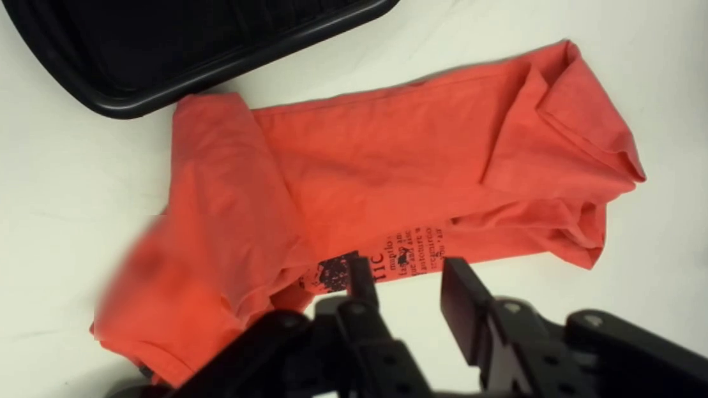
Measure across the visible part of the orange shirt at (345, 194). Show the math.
True span ≈ 39.5 cm
Opposite edges: (127, 257), (621, 116)
Span in pixels = sqrt((621 - 127)^2 + (257 - 116)^2) = 514 px
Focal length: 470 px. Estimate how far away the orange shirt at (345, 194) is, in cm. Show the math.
Distance from the camera = focal length * true span / span in pixels = 470 * 39.5 / 514 = 36.1 cm
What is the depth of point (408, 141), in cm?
35.0
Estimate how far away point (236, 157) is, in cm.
29.4
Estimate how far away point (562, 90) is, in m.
0.343
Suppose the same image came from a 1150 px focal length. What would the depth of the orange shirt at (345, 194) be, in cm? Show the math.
Distance from the camera = focal length * true span / span in pixels = 1150 * 39.5 / 514 = 88.4 cm
